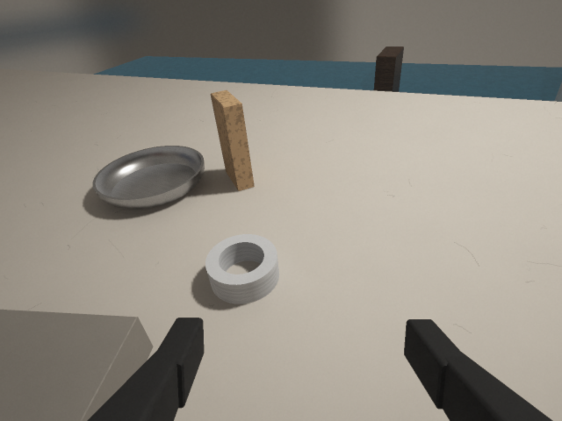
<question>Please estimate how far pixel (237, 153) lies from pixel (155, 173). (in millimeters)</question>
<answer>117 mm</answer>
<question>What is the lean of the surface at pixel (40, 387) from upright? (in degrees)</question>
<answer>90°</answer>
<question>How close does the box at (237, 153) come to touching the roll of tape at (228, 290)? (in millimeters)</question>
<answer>91 mm</answer>
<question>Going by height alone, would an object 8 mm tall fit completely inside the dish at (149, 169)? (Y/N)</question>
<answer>Y</answer>
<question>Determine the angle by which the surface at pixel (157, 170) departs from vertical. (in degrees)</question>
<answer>90°</answer>
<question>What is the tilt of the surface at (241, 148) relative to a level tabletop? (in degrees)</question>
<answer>90°</answer>
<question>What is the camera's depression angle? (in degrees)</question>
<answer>36°</answer>
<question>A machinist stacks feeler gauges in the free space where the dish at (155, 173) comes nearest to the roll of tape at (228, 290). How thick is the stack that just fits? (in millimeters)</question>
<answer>94 mm</answer>
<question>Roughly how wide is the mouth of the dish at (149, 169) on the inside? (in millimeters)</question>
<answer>106 mm</answer>
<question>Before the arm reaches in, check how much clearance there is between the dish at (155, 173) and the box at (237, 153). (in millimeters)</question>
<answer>20 mm</answer>
